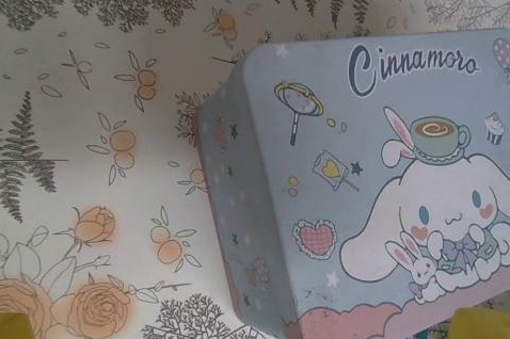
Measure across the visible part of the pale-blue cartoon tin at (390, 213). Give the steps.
True size ≈ 12.7 cm
Edge pixels: (351, 39), (417, 331)
Size in pixels = √((417 − 351)² + (331 − 39)²) = 299 px
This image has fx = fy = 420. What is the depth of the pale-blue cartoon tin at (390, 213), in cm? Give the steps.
Distance = focal length × true size ÷ size in pixels = 420 × 12.7 ÷ 299 = 17.8 cm
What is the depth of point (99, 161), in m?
0.206
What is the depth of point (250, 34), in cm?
24.9
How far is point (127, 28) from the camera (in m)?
0.221
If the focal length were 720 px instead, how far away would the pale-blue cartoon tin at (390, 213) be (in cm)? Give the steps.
Distance = focal length × true size ÷ size in pixels = 720 × 12.7 ÷ 299 = 30.6 cm
